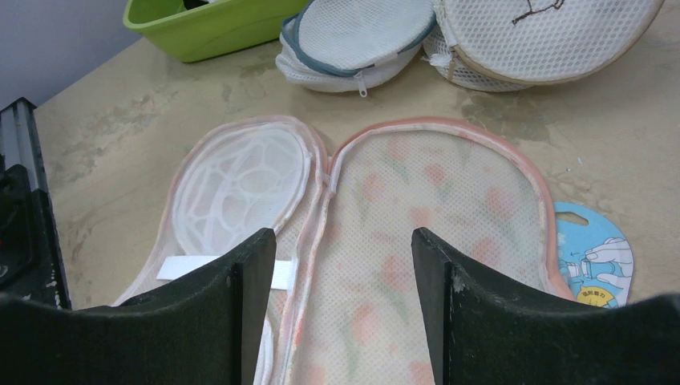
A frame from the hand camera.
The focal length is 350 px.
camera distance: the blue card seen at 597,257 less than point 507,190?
Yep
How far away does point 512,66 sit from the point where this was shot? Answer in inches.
10.8 in
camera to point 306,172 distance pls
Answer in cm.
30.4 cm
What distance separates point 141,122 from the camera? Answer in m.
0.469 m
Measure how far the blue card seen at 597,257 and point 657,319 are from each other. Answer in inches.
9.6 in
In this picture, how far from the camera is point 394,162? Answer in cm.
32.3 cm
